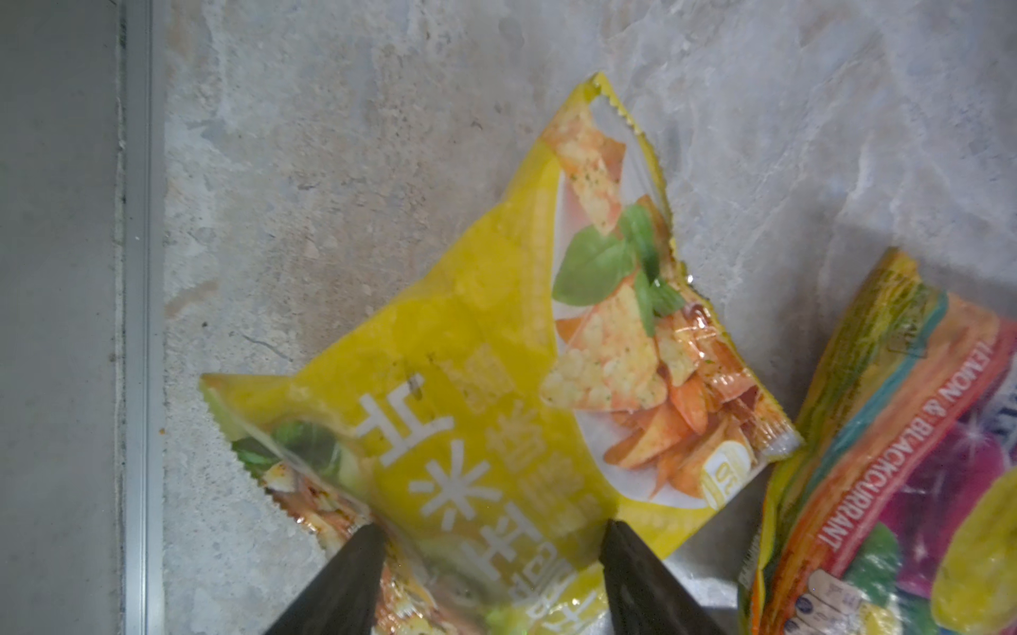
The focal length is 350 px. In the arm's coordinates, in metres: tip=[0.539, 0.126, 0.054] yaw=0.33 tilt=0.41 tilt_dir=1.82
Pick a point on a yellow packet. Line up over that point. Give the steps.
Yellow packet: pixel (469, 351)
Going straight down, the gripper lands at: (494, 534)
Error right in the image: about -0.006 m
Error up in the image: about 0.048 m
Image right, in the arm's axes = (cos(yaw), sin(yaw)) = (cos(0.33), sin(0.33)) = (0.946, 0.324)
Image up, in the arm's axes = (-sin(yaw), cos(yaw)) = (-0.324, 0.946)
Move = error right * image right + error up * image up = -0.006 * (0.946, 0.324) + 0.048 * (-0.324, 0.946) = (-0.021, 0.043) m
Goal = tip + move = (0.539, 0.126) + (-0.021, 0.043) = (0.518, 0.169) m
Distance to move = sqrt((-0.021)^2 + 0.043^2) = 0.048 m
Lined up before moving (within 0.02 m)? 0.048 >= 0.02, so no
